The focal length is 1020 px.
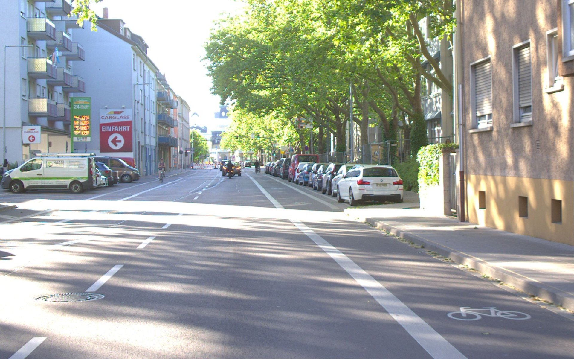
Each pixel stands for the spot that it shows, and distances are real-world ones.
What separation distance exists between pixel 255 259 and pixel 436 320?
5939mm

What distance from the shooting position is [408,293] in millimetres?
11501

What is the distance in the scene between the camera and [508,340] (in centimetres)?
858

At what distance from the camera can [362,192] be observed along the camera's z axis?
36.1 m

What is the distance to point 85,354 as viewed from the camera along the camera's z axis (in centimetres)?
791

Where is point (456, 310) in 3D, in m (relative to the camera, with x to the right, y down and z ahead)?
(1.71, 1.33, 10.17)

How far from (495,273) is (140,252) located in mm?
5798

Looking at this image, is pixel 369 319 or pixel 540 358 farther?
pixel 369 319

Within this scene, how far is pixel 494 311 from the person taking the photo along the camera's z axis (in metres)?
10.0

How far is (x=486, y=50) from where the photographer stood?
21616 mm

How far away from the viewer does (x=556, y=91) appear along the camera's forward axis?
670 inches

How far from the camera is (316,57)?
51.7 m

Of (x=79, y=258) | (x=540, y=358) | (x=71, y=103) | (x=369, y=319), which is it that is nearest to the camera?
(x=540, y=358)

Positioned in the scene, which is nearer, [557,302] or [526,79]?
[557,302]

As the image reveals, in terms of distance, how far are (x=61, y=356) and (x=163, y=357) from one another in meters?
0.78

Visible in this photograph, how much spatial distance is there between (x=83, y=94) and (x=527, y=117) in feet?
204

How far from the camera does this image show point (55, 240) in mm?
18846

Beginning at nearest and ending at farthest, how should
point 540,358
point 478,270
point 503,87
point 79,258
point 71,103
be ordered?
point 540,358 < point 478,270 < point 79,258 < point 503,87 < point 71,103

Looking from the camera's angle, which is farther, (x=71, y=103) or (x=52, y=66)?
(x=71, y=103)

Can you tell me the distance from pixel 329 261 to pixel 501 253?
98.6 inches

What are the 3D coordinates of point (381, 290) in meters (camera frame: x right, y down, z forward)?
(1.10, 1.30, 11.73)

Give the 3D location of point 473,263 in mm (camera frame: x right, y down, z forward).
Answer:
(2716, 1252, 14745)

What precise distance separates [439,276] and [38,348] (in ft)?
20.8
